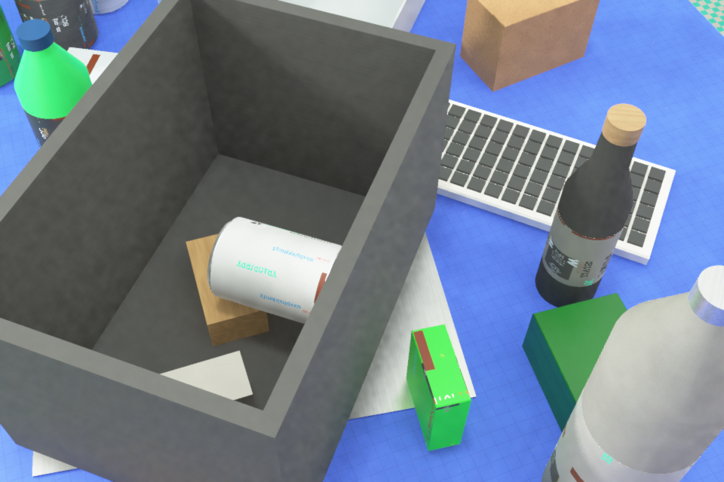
> Is it more than 300 millimetres from the camera to the can at (269,268)? True or false?
True.
> Say the depth of the surface at (153,42). I need it in mm. Write numbers in words.
Seven hundred twenty-three millimetres.
> If I drew a straight line from the bottle at (591,213) to the can at (269,268), how long would it be in mm? Write numbers in words.
Two hundred seventy-four millimetres.
> What's the camera depth reading for the bottle at (591,213) in mm? Write numbers in words.
Seven hundred five millimetres.
